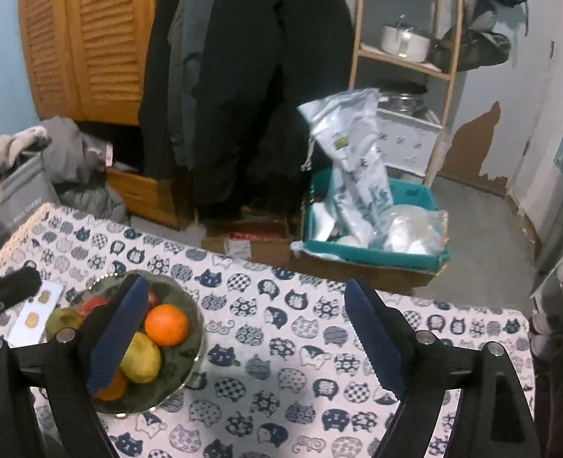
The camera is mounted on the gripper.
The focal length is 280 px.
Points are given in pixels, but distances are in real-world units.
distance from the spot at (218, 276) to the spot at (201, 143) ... 31 cm
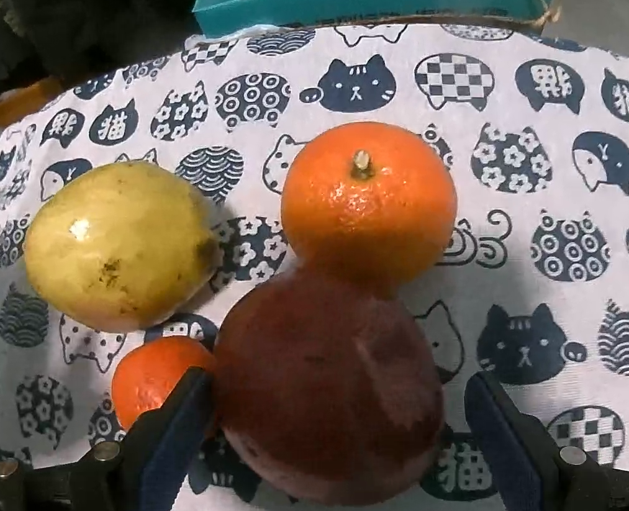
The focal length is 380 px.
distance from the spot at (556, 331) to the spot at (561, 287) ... 2 cm
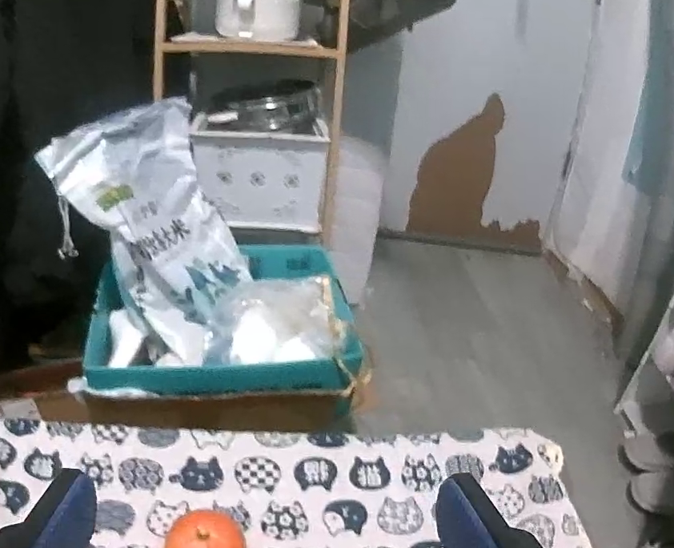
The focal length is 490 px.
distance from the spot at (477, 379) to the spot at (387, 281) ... 46 cm
